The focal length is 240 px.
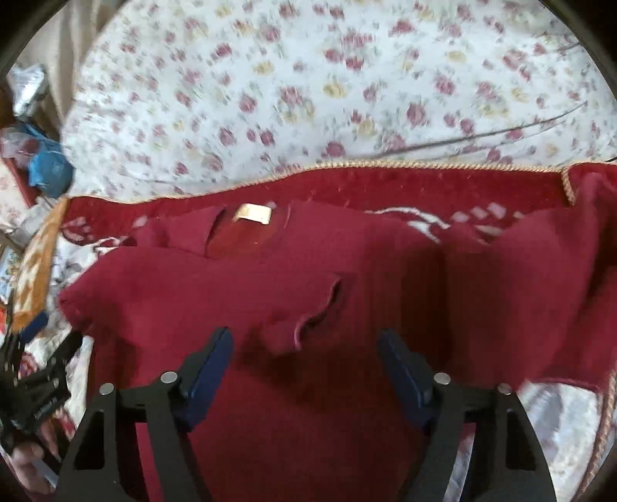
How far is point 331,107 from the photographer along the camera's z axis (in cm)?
24.4

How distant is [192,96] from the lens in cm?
27.4

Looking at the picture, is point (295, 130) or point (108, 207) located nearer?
point (295, 130)

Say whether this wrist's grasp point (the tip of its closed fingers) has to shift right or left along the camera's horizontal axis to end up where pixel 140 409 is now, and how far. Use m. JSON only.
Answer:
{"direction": "left", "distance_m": 0.056}

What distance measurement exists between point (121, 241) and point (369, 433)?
1.462 feet

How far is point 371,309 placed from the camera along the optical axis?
0.15 metres

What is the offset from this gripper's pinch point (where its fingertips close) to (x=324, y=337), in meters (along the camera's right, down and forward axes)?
(0.012, 0.010, 0.022)

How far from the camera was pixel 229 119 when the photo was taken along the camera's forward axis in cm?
28.3

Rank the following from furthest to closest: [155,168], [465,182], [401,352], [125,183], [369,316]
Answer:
[125,183] → [155,168] → [465,182] → [369,316] → [401,352]

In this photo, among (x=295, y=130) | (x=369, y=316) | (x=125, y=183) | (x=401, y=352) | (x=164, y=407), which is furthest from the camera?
(x=125, y=183)

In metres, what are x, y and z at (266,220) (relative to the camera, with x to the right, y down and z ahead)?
(-0.040, -0.048, 0.243)

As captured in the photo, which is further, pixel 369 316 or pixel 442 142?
pixel 442 142

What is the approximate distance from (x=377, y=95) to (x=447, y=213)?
0.16 meters

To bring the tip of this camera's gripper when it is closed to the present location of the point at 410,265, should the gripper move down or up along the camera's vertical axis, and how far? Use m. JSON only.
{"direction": "up", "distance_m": 0.037}

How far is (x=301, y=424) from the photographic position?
11.8 centimetres

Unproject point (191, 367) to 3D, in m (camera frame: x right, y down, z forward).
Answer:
(-0.042, 0.038, 0.076)

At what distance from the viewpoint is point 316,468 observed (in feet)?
0.33

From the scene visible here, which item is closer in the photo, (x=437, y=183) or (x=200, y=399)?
(x=200, y=399)

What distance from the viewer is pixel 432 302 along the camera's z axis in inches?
5.57

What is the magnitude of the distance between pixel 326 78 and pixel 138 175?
15.96 inches

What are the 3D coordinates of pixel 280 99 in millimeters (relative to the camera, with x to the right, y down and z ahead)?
(-31, -217, 253)

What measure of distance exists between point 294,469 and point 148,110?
0.56m

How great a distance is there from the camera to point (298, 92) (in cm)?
24.4

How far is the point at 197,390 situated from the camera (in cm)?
6.8

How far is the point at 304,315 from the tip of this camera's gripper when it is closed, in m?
0.03

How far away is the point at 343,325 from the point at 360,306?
0.02m

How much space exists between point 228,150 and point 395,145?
9.26 inches
